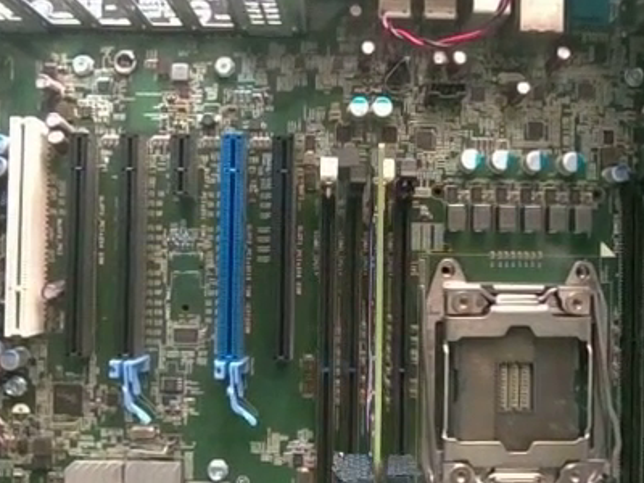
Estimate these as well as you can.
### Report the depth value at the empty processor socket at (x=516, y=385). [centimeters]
25.4cm

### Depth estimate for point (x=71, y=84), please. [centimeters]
26.4cm

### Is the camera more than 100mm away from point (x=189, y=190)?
yes

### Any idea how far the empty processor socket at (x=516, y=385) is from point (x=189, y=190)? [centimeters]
15.3cm

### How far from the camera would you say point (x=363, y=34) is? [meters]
0.260m

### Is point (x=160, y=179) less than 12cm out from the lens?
no

